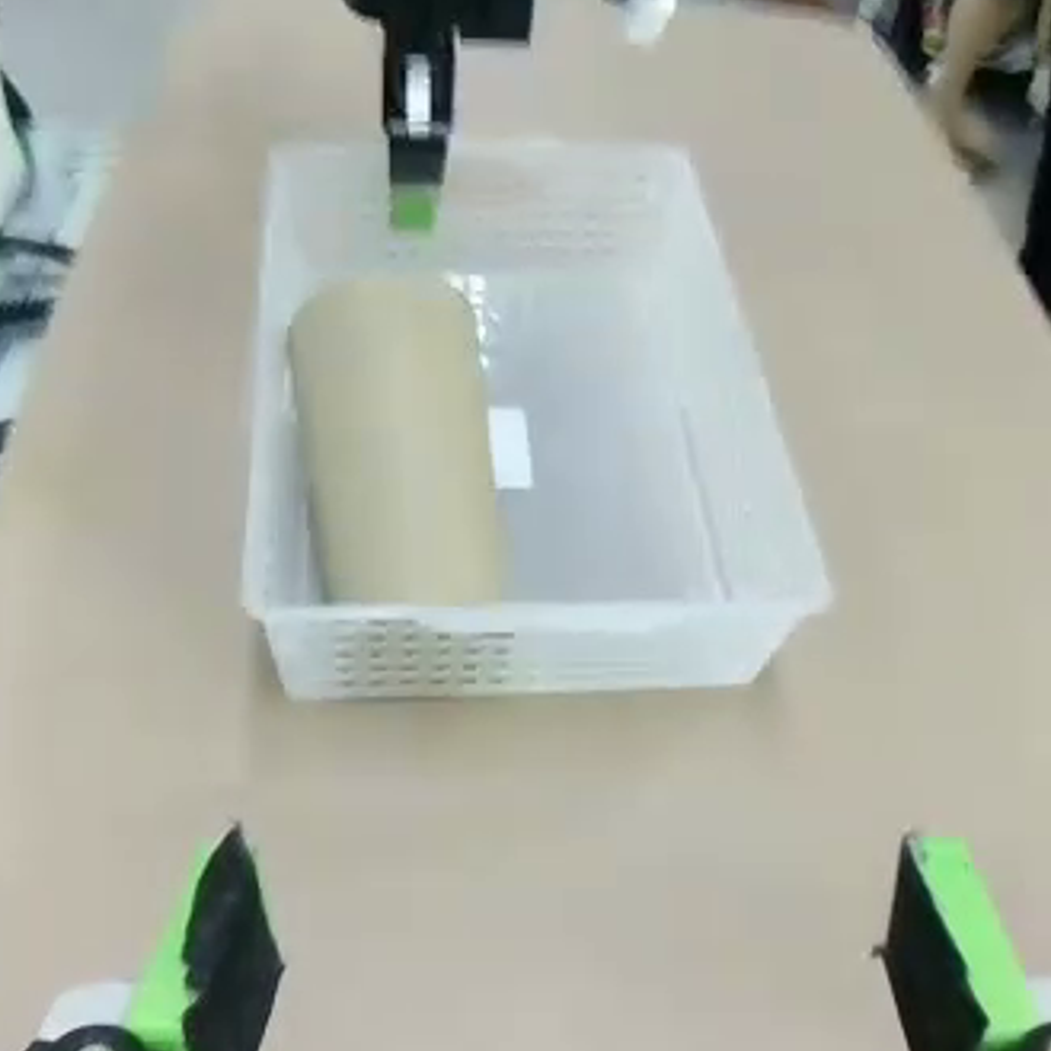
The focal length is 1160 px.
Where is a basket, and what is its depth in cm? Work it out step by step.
Pixel: (669, 567)
Opposite edges: (257, 421), (774, 421)
Size in the image = 774 - 257 = 517 px
Real size ≈ 20.7 cm
Depth = focal length · real size / size in the image = 1160 · 20.7 / 517 = 46.4 cm
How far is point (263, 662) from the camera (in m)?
0.450
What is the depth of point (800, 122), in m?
0.806
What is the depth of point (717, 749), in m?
0.452
